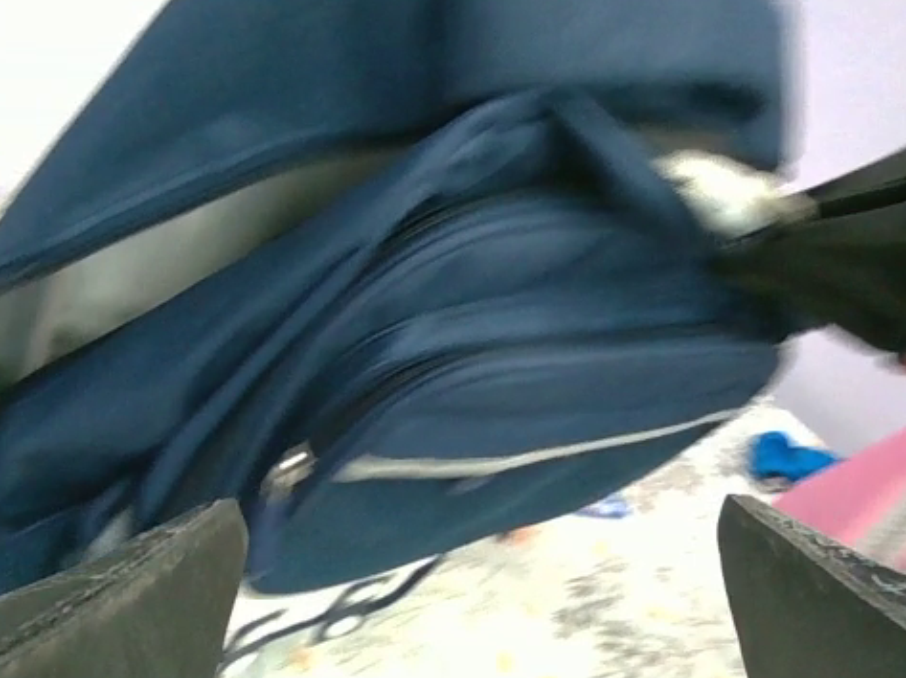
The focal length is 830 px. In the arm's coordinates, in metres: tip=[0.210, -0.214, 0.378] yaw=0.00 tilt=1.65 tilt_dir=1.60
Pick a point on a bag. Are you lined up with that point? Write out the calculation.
Bag: at (336, 303)
Spot straight below the gripper: below the picture
Gap right in the picture ≈ -0.030 m
Gap up in the picture ≈ 0.092 m
Picture right, in the arm's axes = (cos(yaw), sin(yaw)) = (cos(0.00), sin(0.00)) = (1.000, 0.000)
Picture up, in the arm's axes = (-sin(yaw), cos(yaw)) = (0.000, 1.000)
Move = gap right * picture right + gap up * picture up = -0.030 * (1.000, 0.000) + 0.092 * (0.000, 1.000) = (-0.030, 0.092) m
Target = tip + move = (0.210, -0.214) + (-0.030, 0.092) = (0.180, -0.122) m
Distance to move = sqrt((-0.030)^2 + 0.092^2) = 0.097 m
Lined up (within 0.02 m)? 0.097 >= 0.02, so no
